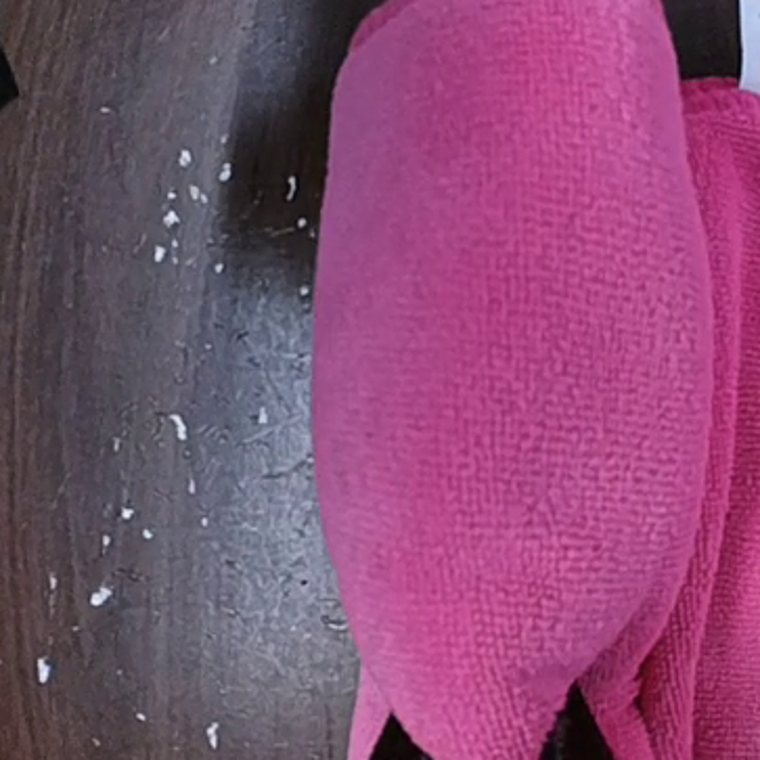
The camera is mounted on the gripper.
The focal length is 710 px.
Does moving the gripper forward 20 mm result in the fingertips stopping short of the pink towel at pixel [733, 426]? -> yes
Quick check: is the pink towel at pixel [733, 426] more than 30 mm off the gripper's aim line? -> yes
